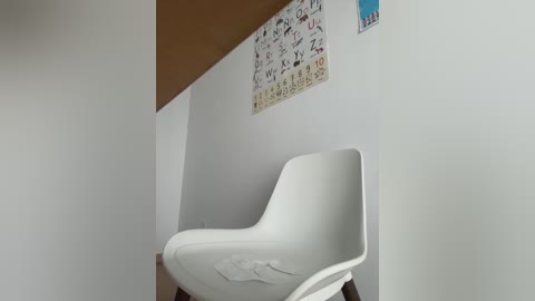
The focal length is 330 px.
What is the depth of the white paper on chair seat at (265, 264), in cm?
85.1
